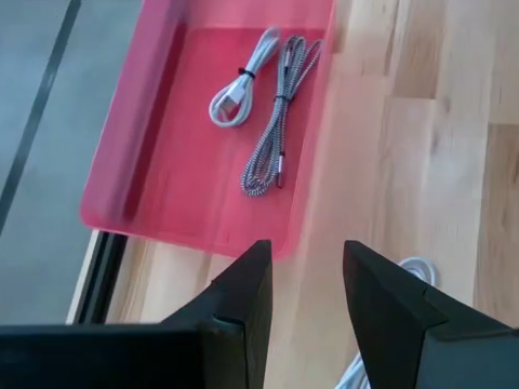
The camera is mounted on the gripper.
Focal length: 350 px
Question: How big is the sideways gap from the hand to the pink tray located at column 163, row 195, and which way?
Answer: 13.1 cm to the left

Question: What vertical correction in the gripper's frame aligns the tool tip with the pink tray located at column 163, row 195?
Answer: 6.1 cm down

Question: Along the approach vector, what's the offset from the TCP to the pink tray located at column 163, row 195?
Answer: 23.1 cm

